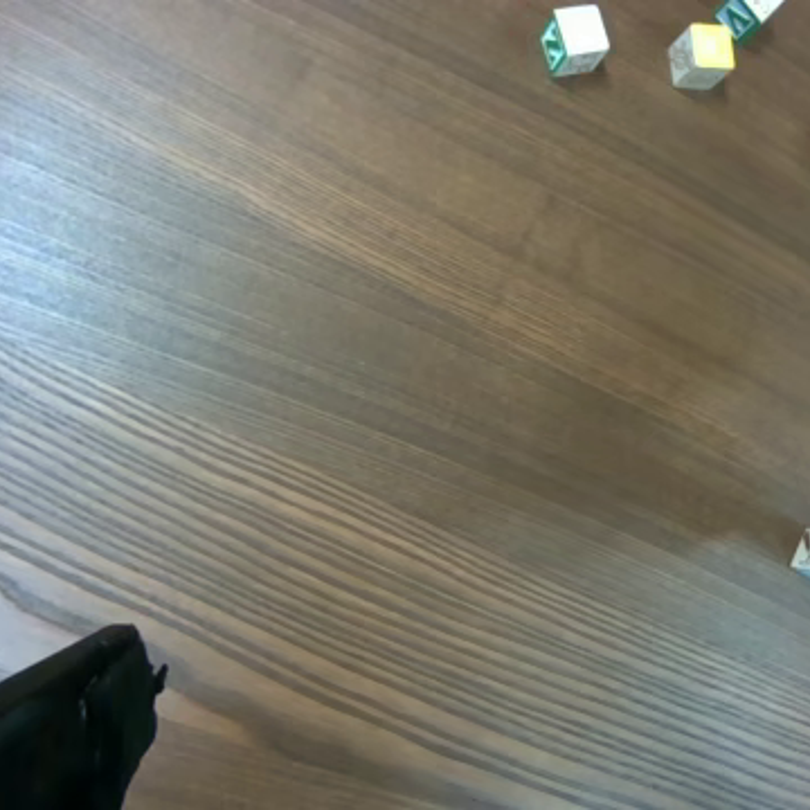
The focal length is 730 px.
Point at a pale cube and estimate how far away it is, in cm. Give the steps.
Pixel: (577, 34)
Edges: (543, 46), (605, 34)
Size in pixels = √((605 - 543)² + (46 - 34)²) = 63 px
Physical size ≈ 4.0 cm
Depth = focal length × physical size / size in pixels = 730 × 4.0 / 63 = 46.3 cm
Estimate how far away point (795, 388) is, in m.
0.514
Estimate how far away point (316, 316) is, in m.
0.424
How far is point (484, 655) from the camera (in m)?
0.436
